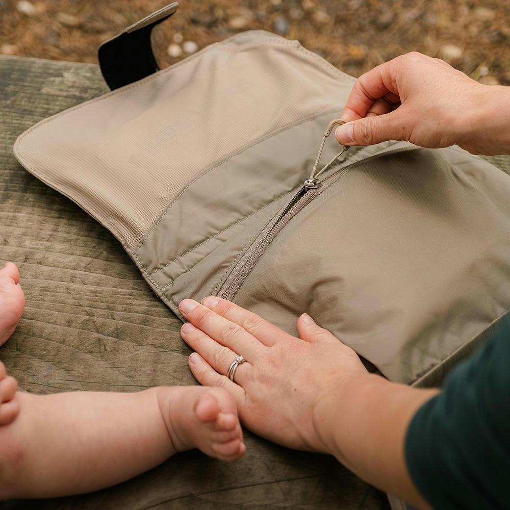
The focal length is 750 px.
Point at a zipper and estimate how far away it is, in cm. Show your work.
Location: (282, 221)
Opposite edges: (216, 295), (413, 146)
Size in the image = √((413 - 216)² + (295 - 146)²) = 247 px
Actual size ≈ 24.9 cm
Depth = focal length × actual size / size in the image = 750 × 24.9 / 247 = 75.6 cm
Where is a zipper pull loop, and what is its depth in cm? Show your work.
Location: (313, 175)
Opposite edges: (310, 188), (339, 119)
Size in the image = √((339 - 310)² + (188 - 119)²) = 75 px
Actual size ≈ 7.8 cm
Depth = focal length × actual size / size in the image = 750 × 7.8 / 75 = 78.0 cm
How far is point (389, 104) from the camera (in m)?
0.822
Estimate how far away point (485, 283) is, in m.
0.705
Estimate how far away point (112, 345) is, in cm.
73.3
